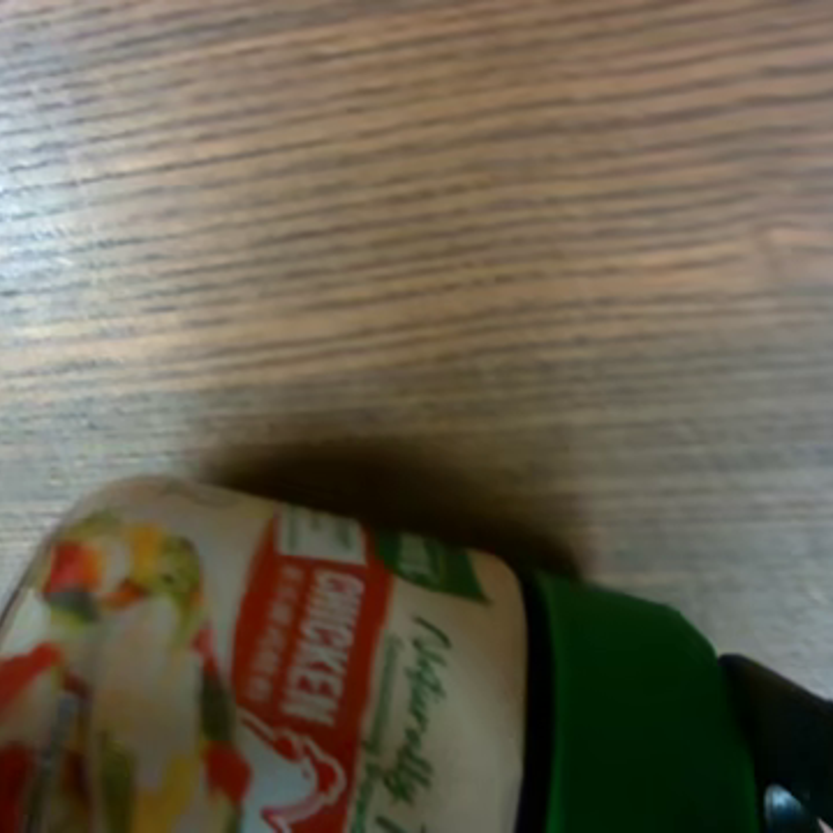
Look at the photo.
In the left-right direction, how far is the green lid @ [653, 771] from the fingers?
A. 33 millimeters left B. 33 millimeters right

B.

